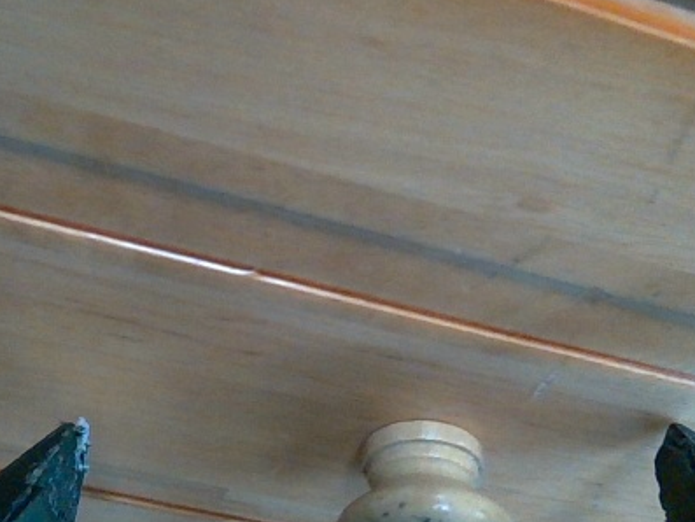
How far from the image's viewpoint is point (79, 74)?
0.212ft

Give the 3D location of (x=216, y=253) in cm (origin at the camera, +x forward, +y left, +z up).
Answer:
(8.1, 1.5, 0.1)

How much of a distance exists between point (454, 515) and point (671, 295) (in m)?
0.04

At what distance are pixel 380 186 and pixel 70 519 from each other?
0.06 meters

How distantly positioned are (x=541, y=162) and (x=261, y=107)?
28 millimetres

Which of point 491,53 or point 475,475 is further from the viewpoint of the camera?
point 475,475

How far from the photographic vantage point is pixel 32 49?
63mm

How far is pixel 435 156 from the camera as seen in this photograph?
0.07 meters

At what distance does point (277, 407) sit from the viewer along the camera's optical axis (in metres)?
0.10

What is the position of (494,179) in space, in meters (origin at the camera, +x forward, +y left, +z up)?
(0.071, -0.015, 0.008)

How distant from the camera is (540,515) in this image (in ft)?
0.41

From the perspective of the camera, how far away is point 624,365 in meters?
0.09

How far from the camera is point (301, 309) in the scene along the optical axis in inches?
3.41

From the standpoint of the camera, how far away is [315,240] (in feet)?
0.26

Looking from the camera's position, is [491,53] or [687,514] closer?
[491,53]

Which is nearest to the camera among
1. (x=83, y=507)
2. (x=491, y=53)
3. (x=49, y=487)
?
(x=491, y=53)

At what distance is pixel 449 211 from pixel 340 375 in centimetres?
3.2

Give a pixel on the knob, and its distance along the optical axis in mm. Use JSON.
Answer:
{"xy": [426, 519], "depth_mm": 93}
